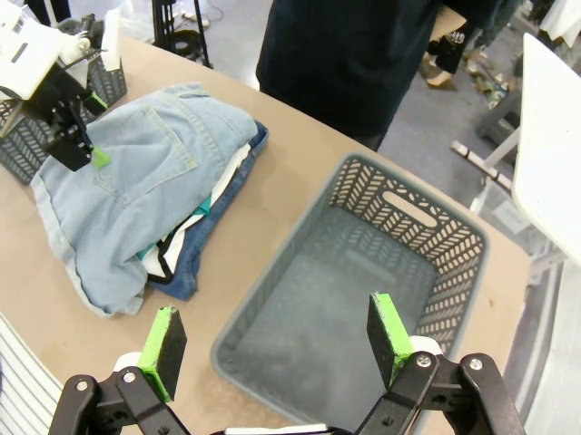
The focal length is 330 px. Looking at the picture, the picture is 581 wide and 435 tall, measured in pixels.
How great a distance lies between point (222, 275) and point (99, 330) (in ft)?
0.631

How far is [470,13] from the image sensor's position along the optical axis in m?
0.405

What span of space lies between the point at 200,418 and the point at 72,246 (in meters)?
0.266

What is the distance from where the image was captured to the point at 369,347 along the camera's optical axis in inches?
16.39

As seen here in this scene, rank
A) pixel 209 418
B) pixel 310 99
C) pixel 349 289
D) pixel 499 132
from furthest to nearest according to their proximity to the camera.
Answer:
pixel 499 132 → pixel 310 99 → pixel 349 289 → pixel 209 418

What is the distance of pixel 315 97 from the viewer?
0.667 meters

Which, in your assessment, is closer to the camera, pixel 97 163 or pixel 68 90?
pixel 68 90

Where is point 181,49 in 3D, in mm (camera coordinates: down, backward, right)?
(-1140, -1835, -707)

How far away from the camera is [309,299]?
43.5cm

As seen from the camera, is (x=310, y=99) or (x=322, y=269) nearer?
(x=322, y=269)

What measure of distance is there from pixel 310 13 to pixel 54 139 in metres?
0.460

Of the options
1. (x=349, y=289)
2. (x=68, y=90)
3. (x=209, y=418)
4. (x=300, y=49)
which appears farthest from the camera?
(x=300, y=49)

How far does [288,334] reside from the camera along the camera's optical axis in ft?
1.352

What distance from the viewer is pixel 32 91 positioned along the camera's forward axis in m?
0.192

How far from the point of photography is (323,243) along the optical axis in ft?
1.544

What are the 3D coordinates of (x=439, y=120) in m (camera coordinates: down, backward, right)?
(-0.661, -1.859, 0.936)

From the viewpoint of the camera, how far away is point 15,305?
0.366 m

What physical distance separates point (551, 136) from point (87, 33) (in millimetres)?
1062

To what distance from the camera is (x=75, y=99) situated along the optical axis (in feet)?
0.936

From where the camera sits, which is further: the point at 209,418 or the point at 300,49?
the point at 300,49

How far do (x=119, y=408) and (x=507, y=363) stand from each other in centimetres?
175.6

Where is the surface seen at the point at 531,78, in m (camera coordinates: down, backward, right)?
(-0.510, -0.835, 0.831)

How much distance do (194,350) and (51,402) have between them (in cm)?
24.0
